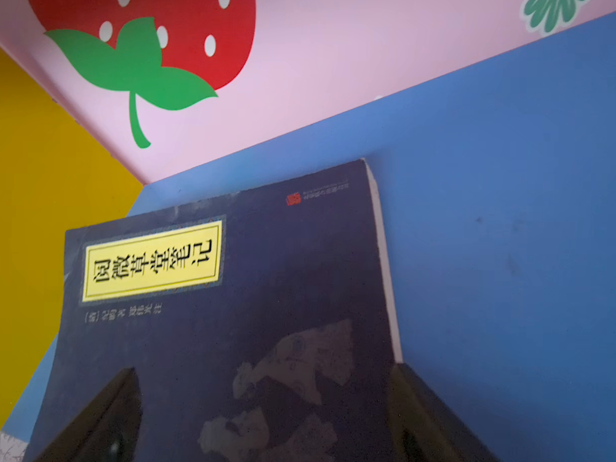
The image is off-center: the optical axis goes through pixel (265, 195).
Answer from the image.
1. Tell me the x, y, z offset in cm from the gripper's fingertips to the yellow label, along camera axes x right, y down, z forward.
(-4.9, -1.7, 9.2)
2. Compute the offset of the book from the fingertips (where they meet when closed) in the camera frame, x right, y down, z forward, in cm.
(-1.3, -0.6, 6.4)
